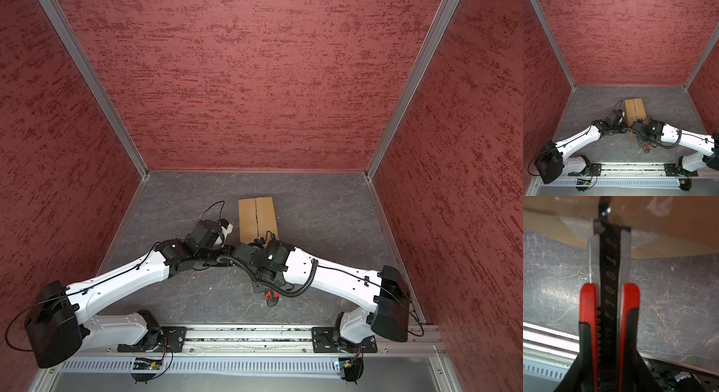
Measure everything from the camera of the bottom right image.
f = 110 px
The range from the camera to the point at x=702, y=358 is 0.302 meters.
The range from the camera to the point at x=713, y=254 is 0.235 meters.
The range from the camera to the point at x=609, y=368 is 0.064 meters.
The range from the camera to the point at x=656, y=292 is 0.238 meters.
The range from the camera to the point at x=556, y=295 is 0.208 meters.
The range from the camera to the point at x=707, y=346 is 0.294 meters.
